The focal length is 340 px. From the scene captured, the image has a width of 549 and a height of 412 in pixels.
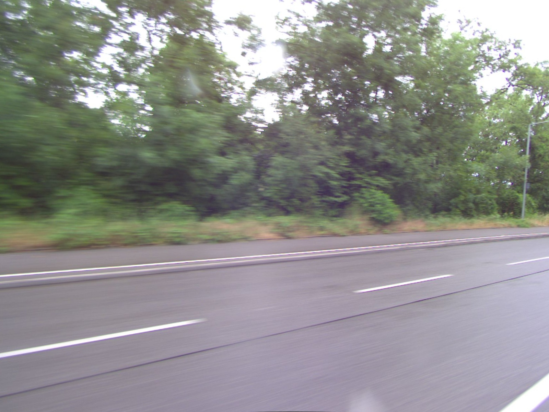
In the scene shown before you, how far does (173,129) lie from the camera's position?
1242 cm

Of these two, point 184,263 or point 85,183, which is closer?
point 184,263

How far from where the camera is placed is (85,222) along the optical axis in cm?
972

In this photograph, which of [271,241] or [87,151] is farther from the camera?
[87,151]

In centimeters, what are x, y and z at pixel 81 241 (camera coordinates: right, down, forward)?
(-507, 90, 924)

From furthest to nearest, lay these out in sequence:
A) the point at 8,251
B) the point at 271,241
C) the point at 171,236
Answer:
the point at 271,241, the point at 171,236, the point at 8,251

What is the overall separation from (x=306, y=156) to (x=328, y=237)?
4.65m

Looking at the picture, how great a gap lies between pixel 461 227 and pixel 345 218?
8.55m

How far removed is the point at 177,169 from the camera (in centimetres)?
1260

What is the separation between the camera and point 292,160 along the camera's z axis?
14962mm

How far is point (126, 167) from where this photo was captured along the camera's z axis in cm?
1161

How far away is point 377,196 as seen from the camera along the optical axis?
1620cm

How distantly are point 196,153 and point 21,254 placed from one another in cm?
575

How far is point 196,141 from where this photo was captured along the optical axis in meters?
11.8

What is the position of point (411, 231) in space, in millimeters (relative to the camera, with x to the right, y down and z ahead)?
(6422, 1167, 15492)

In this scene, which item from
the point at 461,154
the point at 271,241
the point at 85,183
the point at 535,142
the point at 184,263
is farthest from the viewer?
the point at 535,142

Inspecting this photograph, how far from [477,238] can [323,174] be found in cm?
757

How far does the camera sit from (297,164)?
15.4 meters

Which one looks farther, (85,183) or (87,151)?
(87,151)

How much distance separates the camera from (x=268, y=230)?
12487 millimetres

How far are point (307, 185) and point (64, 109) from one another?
9757mm

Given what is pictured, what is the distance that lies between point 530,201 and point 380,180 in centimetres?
1901

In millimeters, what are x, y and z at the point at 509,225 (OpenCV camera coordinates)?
(15369, 1212, 21199)
